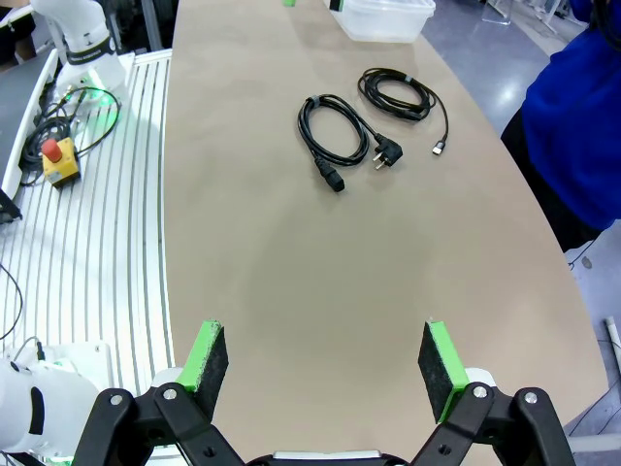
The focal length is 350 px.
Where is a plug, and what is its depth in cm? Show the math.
Position in the image: (389, 150)
Opposite edges: (375, 151), (401, 154)
Size in the image = √((401 − 375)² + (154 − 151)²) = 26 px
Physical size ≈ 4.0 cm
Depth = focal length × physical size / size in the image = 350 × 4.0 / 26 = 53.8 cm
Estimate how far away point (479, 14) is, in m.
2.976
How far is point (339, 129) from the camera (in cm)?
54.6
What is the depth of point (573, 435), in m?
1.112
